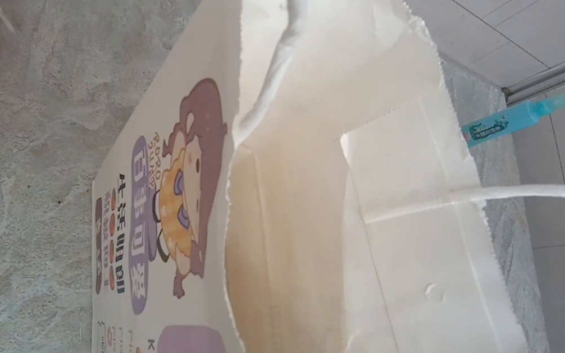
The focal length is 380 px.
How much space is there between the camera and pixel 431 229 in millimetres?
209

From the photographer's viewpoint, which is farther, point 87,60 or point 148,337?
point 87,60

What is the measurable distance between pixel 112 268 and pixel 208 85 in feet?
0.511

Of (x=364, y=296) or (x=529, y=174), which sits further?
(x=529, y=174)

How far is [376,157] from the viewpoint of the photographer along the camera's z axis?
9.11 inches

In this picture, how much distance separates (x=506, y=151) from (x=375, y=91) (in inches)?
30.26

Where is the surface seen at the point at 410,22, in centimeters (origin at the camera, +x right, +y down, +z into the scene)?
(6.2, -7.2, 19.9)

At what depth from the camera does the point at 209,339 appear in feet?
0.356

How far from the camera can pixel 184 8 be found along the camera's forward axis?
1.468 ft

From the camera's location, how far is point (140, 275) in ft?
0.571

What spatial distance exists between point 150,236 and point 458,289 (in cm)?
15.3

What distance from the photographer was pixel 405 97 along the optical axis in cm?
21.9

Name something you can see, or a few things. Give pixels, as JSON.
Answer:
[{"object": "paper bag", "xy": [326, 237]}]

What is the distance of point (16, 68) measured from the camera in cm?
31.5

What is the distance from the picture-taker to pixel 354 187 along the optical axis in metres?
0.242

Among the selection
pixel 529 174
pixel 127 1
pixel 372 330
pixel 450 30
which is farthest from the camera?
pixel 529 174

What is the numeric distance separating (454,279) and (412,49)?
11.2 cm

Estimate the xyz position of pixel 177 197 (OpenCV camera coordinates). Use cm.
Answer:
(-4.1, 0.8, 14.0)
